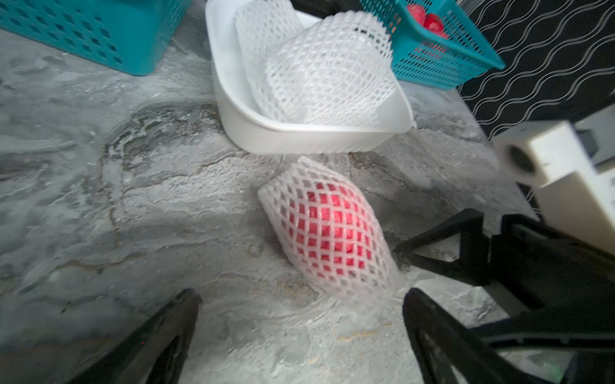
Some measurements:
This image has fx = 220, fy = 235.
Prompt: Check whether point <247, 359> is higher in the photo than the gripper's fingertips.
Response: no

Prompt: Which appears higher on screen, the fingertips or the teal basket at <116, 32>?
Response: the teal basket at <116, 32>

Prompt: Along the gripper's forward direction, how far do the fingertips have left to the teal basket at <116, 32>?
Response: 13.6cm

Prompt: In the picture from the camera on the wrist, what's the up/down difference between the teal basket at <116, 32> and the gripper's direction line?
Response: up by 11.0cm

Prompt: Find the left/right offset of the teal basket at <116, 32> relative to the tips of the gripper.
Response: left by 14.5cm

